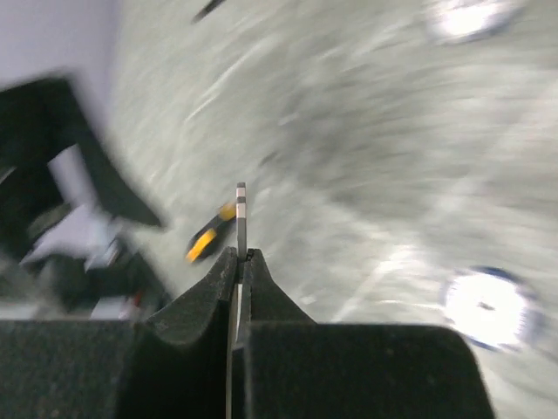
(1) Estimate depth: the table at (x=404, y=349). Answer in a sentence.
Solution: Looking through the camera, the table at (x=404, y=349) is about 3.2 cm away.
(2) If I'm looking through this camera, how far away is pixel (x=159, y=117)? Answer in a sentence.
Solution: From the viewpoint of this photo, pixel (x=159, y=117) is 48.7 cm away.
(3) Which of pixel (x=415, y=263) and pixel (x=499, y=99) is the camera farther from? Answer in a sentence.
Solution: Of pixel (x=415, y=263) and pixel (x=499, y=99), the one sitting further away is pixel (x=415, y=263).
(4) Straight-line distance, the table at (x=404, y=349) to pixel (x=357, y=68)? Answer in a sentence.
Solution: As the crow flies, the table at (x=404, y=349) to pixel (x=357, y=68) is 24.0 cm.
(5) Find the depth of pixel (x=51, y=192). Answer in a sentence.
Solution: From where the picture was taken, pixel (x=51, y=192) is about 25.3 cm away.
(6) Pick the farther one: pixel (x=357, y=68) or pixel (x=489, y=243). Answer in a sentence.
Solution: Between pixel (x=357, y=68) and pixel (x=489, y=243), the greater distance from the camera belongs to pixel (x=357, y=68).
